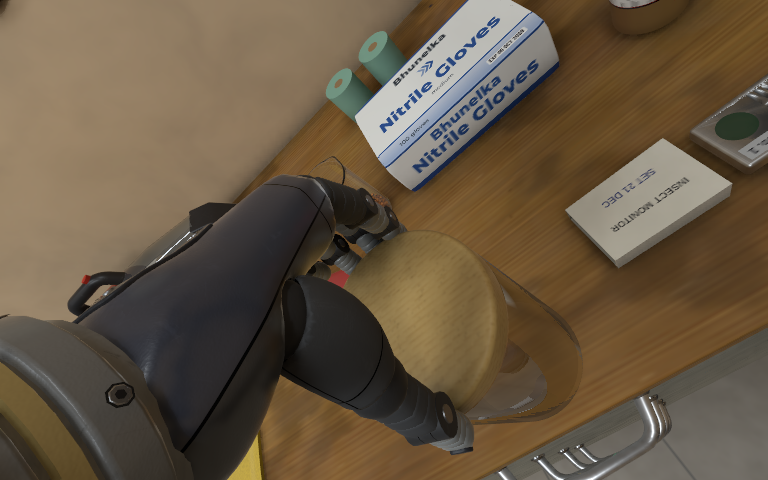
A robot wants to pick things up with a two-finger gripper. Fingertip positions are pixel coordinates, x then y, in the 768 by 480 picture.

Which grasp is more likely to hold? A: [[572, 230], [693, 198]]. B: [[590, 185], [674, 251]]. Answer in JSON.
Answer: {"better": "B", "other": "finger_hits_object"}

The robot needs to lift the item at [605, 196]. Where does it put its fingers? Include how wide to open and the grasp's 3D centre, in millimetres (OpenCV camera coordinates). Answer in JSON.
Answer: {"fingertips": [[604, 176], [684, 242]], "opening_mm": 83, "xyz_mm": [211, -28, 302]}

